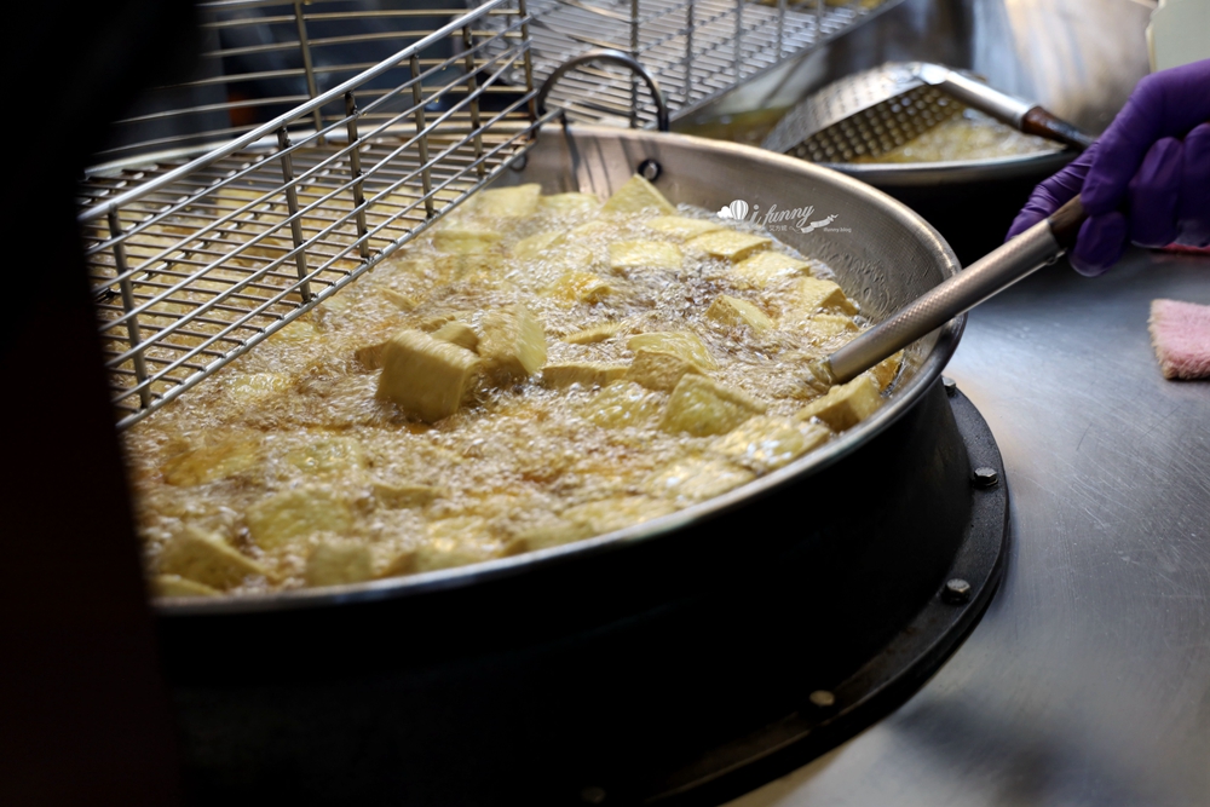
The actual length of the stinky tofu piece at (770, 442) is close to 0.056 metres.
The Euclidean distance from the metal handle at (958, 293) to the curved wire handle at (612, 59) measures 0.411 metres.
The real-world width of the curved wire handle at (612, 59) is close to 0.081 metres.
For the curved wire handle at (612, 59) versus the metal handle at (958, 293), the deeper object is the curved wire handle.
The z-distance from the camera to the stinky tofu piece at (770, 442) is 0.614 metres.
